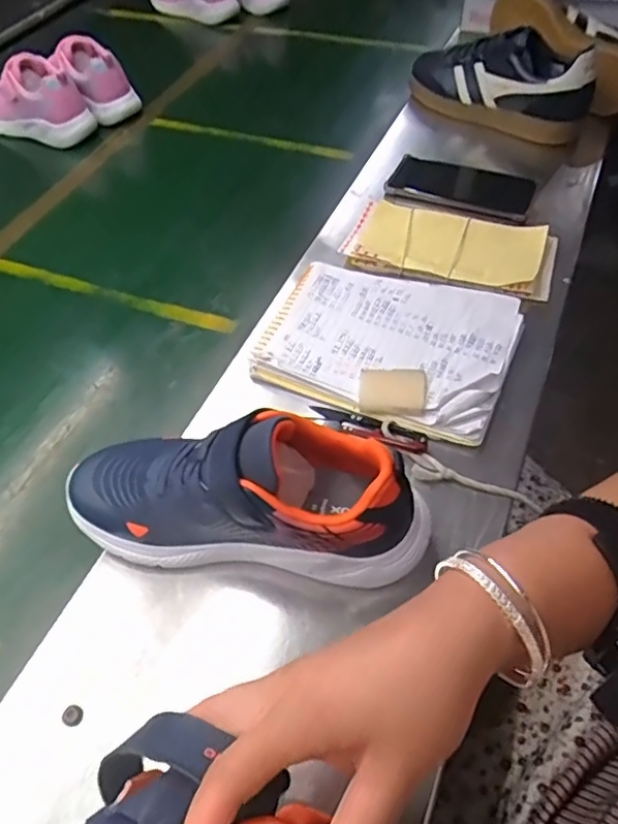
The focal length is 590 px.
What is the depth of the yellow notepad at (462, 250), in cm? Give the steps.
Edges: (354, 228), (554, 266)
Real size ≈ 21.1 cm
Size in pixels = √((554 − 354)² + (266 − 228)²) = 204 px
Distance from the camera = focal length × real size ÷ size in pixels = 590 × 21.1 ÷ 204 = 61.0 cm
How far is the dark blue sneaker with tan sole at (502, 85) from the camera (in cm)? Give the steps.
Edges: (419, 56), (590, 108)
Real size ≈ 23.2 cm
Size in pixels = √((590 − 419)² + (108 − 56)²) = 179 px
Distance from the camera = focal length × real size ÷ size in pixels = 590 × 23.2 ÷ 179 = 76.5 cm
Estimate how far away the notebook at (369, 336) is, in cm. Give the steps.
Edges: (281, 304), (505, 378)
Real size ≈ 21.5 cm
Size in pixels = √((505 − 281)² + (378 − 304)²) = 236 px
Distance from the camera = focal length × real size ÷ size in pixels = 590 × 21.5 ÷ 236 = 53.8 cm
